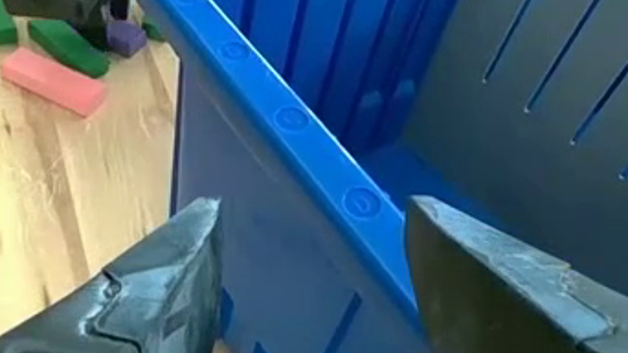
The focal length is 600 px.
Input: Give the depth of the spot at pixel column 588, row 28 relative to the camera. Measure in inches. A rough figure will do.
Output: 13 inches.
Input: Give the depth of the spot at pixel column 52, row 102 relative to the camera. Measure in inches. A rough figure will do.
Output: 16 inches.
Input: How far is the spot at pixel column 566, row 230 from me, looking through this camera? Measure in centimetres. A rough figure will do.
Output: 40 centimetres.
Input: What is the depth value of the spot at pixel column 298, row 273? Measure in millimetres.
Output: 218 millimetres.
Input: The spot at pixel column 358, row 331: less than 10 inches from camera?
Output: Yep.
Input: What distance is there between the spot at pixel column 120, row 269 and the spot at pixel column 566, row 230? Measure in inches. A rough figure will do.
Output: 15 inches.
